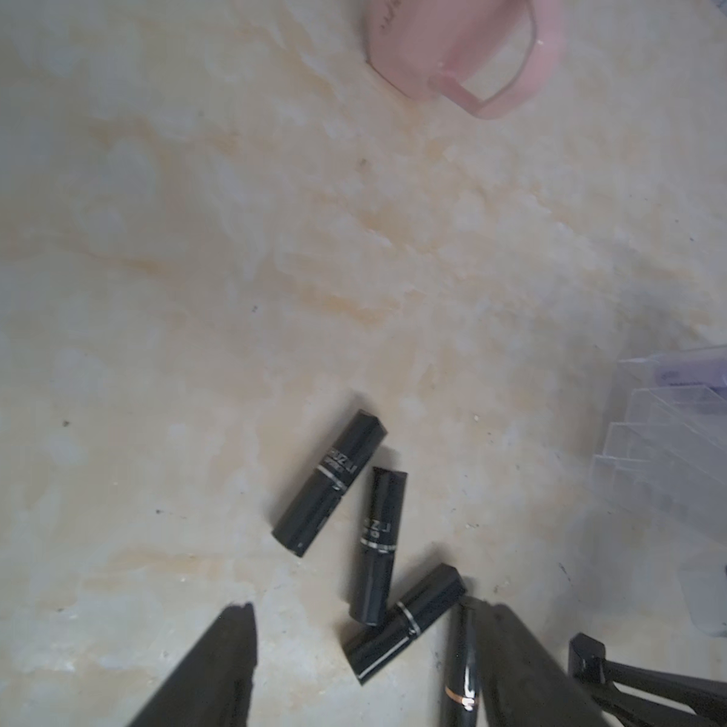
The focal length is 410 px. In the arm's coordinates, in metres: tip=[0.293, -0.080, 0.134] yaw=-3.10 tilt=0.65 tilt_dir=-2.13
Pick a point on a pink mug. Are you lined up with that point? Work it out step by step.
Pink mug: pixel (431, 39)
Where the gripper would land if lowered vertically: (260, 503)
Error right in the picture ≈ 0.068 m
Error up in the picture ≈ 0.205 m
Picture right, in the arm's axes = (cos(yaw), sin(yaw)) = (cos(-3.10), sin(-3.10)) = (-0.999, -0.042)
Picture up, in the arm's axes = (-sin(yaw), cos(yaw)) = (0.042, -0.999)
Move = error right · picture right + error up · picture up = 0.068 · (-0.999, -0.042) + 0.205 · (0.042, -0.999) = (-0.059, -0.208) m
New position = tip + move = (0.293, -0.080) + (-0.059, -0.208) = (0.234, -0.288) m
Distance to move = √((-0.059)² + (-0.208)²) = 0.216 m
Lined up (within 0.02 m)? 0.216 ≥ 0.02, so no
